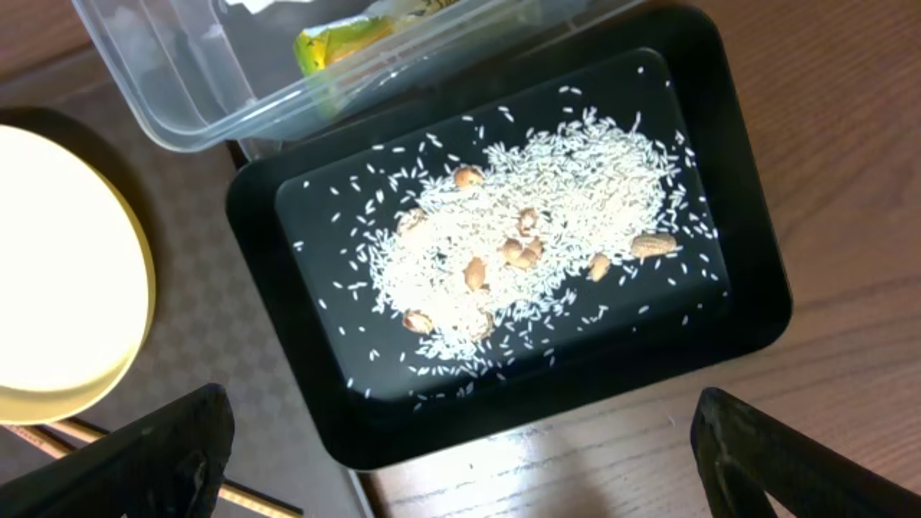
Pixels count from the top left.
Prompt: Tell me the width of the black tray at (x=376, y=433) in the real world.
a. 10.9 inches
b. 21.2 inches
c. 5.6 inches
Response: a. 10.9 inches

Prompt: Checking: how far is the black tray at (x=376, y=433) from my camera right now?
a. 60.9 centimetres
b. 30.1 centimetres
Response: b. 30.1 centimetres

